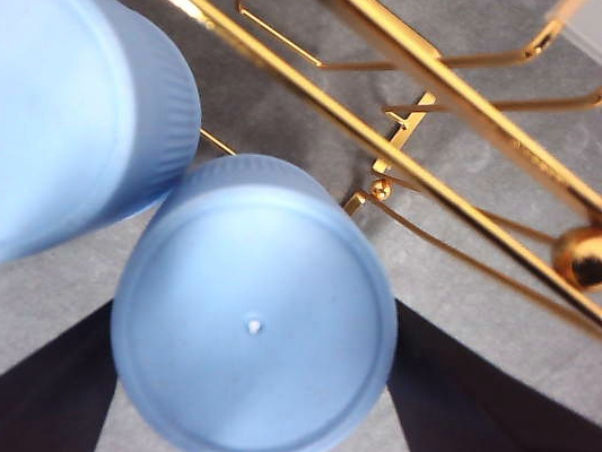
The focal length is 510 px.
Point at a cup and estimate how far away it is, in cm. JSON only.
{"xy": [254, 330], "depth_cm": 9.9}
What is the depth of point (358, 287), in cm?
9.9
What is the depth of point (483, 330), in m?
0.258
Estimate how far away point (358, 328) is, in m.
0.099
